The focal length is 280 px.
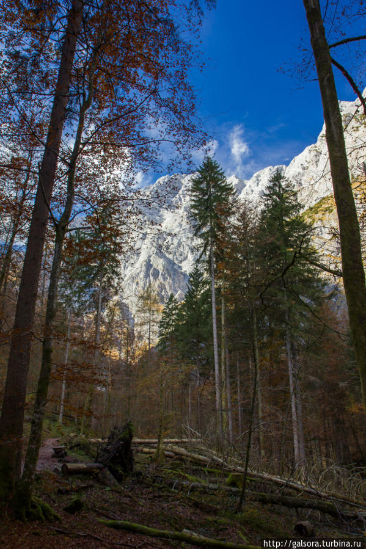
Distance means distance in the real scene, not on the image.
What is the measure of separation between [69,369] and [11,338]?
124 cm

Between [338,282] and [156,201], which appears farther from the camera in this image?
[156,201]

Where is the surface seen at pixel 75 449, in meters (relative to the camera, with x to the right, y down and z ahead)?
(-3.94, 6.43, 10.22)

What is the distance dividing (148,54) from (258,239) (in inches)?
391

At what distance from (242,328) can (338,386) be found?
10446 mm

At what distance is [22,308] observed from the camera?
4.82m

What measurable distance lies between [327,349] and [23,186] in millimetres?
20568

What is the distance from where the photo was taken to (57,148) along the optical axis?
5.55 m

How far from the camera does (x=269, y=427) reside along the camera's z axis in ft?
43.3

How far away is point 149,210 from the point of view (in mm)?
6609

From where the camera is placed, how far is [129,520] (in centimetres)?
463

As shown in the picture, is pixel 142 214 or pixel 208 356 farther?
pixel 208 356

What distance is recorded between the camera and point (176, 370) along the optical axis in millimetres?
13844

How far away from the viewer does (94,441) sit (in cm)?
1163

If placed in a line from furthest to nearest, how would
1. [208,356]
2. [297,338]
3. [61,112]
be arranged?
[208,356], [297,338], [61,112]

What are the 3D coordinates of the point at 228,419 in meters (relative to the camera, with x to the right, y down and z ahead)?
(2.24, 7.08, 13.62)

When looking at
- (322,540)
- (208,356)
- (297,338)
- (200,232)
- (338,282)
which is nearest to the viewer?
(338,282)

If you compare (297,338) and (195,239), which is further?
(195,239)

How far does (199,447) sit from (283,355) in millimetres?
11224

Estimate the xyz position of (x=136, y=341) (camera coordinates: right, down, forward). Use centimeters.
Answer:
(-478, 685, 2869)

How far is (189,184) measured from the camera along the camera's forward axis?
1880 centimetres

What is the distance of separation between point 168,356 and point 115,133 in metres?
23.0

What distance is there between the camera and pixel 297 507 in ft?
18.4
